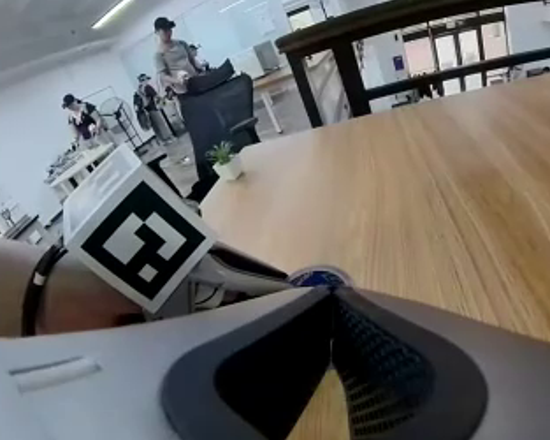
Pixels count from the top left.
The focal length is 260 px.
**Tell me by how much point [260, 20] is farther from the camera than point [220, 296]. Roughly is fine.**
396cm

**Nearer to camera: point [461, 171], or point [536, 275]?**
Point [536, 275]

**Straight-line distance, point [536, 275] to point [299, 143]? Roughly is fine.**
59cm

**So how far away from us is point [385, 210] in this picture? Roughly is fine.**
36cm

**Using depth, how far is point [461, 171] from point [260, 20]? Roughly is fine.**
533cm

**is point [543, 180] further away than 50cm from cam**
No

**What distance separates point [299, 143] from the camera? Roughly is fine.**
68cm

